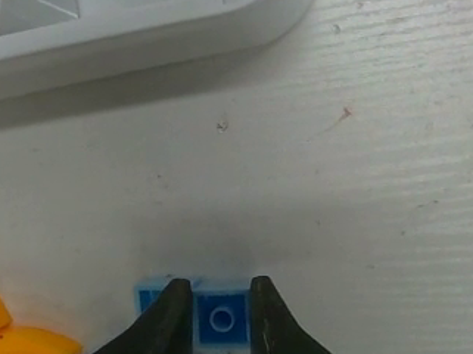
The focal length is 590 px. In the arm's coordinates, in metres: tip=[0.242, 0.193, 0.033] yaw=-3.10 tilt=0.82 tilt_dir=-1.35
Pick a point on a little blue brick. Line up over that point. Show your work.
Little blue brick: pixel (223, 322)
Going straight down, the gripper lands at: (232, 281)
Gap right in the picture ≈ -0.002 m
Gap up in the picture ≈ -0.011 m
Picture right, in the arm's axes = (cos(yaw), sin(yaw)) = (cos(-3.10), sin(-3.10)) = (-0.999, -0.042)
Picture up, in the arm's axes = (-sin(yaw), cos(yaw)) = (0.042, -0.999)
Move = gap right × picture right + gap up × picture up = -0.002 × (-0.999, -0.042) + (-0.011) × (0.042, -0.999) = (0.002, 0.011) m
Target = tip + move = (0.242, 0.193) + (0.002, 0.011) = (0.244, 0.204) m
Length of the move = √(0.002² + 0.011²) = 0.011 m
Already lined up (within 0.02 m)? 0.011 < 0.02, so yes
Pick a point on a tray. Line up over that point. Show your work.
Tray: pixel (211, 5)
Going straight down, the gripper lands at: (232, 281)
Gap right in the picture ≈ 0.007 m, after correcting for the viewing angle (in raw pixels, the point is left of the landing spot)
Gap up in the picture ≈ 0.061 m
Picture right, in the arm's axes = (cos(yaw), sin(yaw)) = (cos(-3.10), sin(-3.10)) = (-0.999, -0.042)
Picture up, in the arm's axes = (-sin(yaw), cos(yaw)) = (0.042, -0.999)
Move = gap right × picture right + gap up × picture up = 0.007 × (-0.999, -0.042) + 0.061 × (0.042, -0.999) = (-0.004, -0.061) m
Target = tip + move = (0.242, 0.193) + (-0.004, -0.061) = (0.238, 0.132) m
Length of the move = √((-0.004)² + (-0.061)²) = 0.061 m
Already lined up (within 0.02 m)? 0.061 ≥ 0.02, so no
